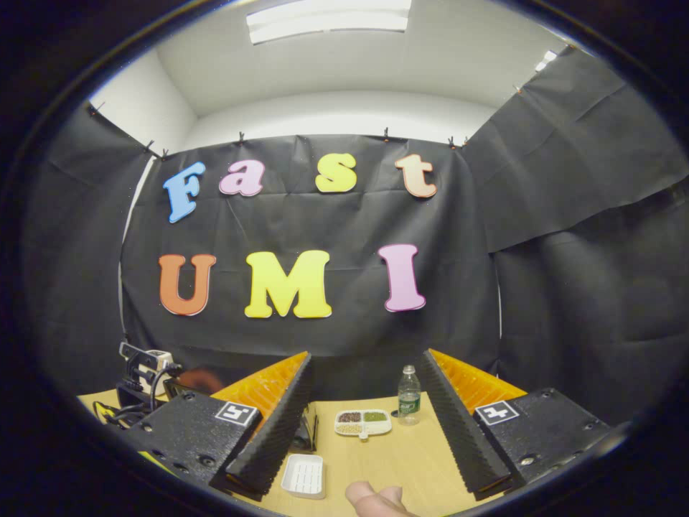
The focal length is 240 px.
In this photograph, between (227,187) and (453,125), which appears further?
(453,125)

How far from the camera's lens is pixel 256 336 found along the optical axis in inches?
32.25

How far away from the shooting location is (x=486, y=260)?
896 millimetres

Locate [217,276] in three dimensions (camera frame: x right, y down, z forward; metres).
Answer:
(-0.528, 0.083, 0.855)

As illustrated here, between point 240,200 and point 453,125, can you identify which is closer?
point 240,200

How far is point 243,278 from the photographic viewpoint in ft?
2.874

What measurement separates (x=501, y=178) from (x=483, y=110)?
4.003 ft

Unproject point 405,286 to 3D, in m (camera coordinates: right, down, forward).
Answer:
(0.246, 0.126, 0.904)

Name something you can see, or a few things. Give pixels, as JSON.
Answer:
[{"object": "bench", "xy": [400, 452]}]

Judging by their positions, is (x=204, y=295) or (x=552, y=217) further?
(x=204, y=295)

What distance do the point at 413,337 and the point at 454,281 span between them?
32.2 centimetres

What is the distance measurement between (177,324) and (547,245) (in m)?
1.449

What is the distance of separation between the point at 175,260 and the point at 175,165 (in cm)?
56.8

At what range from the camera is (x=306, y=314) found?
0.873 m

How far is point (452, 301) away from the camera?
88.6cm

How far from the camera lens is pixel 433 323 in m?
0.878

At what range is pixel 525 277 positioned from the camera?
68.1cm

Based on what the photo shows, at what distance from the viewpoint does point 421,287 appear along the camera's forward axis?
906mm
